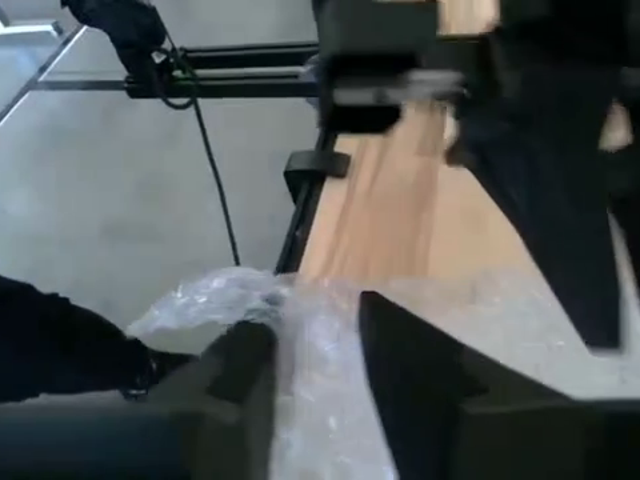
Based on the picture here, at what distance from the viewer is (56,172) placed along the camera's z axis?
1.589 m

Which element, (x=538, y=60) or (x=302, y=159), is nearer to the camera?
(x=538, y=60)

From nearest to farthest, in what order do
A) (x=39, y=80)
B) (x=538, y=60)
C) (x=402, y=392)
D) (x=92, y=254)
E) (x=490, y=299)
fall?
(x=402, y=392), (x=538, y=60), (x=490, y=299), (x=92, y=254), (x=39, y=80)

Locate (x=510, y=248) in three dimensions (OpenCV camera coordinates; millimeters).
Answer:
(137, 6, 324)

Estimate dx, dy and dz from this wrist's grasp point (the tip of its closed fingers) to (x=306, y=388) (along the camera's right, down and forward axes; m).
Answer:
(-0.010, 0.071, 0.152)

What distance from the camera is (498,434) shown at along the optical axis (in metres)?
0.054

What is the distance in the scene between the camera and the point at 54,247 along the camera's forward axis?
1.375 metres

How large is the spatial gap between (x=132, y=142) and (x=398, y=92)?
168.4cm

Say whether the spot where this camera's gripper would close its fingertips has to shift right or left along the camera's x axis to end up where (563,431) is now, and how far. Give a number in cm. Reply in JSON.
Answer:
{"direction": "right", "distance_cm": 2.3}

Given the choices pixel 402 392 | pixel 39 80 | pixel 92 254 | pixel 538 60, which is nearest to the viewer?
pixel 402 392

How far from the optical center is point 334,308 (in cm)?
30.2

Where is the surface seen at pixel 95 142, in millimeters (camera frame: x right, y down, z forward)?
(-899, -392, 1653)

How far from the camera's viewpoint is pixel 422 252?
33.4 cm

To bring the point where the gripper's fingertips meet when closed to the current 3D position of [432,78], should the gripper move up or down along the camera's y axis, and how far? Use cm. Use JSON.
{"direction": "up", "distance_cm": 6.7}

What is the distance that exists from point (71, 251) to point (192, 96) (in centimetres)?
110.3

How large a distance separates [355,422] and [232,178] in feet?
4.097

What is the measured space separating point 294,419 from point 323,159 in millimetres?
232

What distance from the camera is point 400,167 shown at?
385mm

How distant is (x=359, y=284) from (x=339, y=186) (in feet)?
0.331

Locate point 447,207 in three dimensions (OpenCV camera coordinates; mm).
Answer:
(100, -26, 353)

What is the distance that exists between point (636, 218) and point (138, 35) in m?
0.482

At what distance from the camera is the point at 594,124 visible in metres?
0.116

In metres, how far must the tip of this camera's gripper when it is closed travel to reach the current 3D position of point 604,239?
0.074

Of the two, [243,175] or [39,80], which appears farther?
[39,80]

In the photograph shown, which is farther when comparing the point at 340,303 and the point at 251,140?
the point at 251,140

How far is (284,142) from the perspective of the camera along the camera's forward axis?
1477mm

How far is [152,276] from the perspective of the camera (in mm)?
1248
